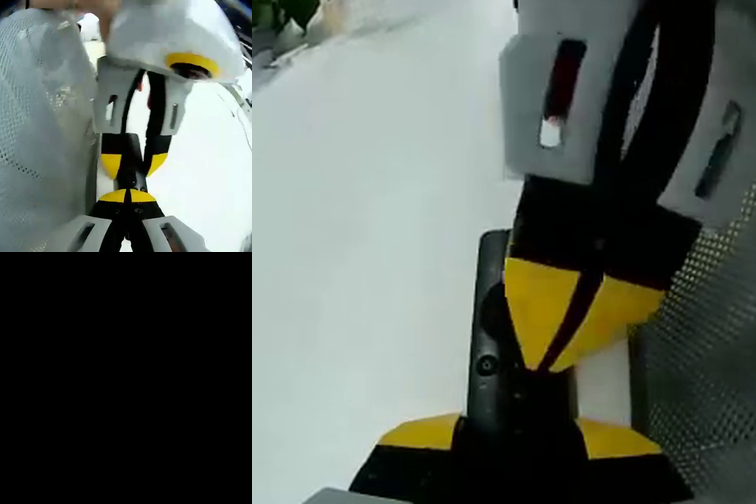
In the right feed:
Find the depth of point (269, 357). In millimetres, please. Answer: roughly 145mm
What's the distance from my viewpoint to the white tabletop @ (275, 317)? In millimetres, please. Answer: roughly 159mm
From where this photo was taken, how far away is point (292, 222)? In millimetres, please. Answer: roughly 200mm
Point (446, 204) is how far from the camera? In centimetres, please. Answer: roughly 20.2cm
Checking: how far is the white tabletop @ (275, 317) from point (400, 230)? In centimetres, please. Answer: roughly 8.9cm
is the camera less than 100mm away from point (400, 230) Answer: nope
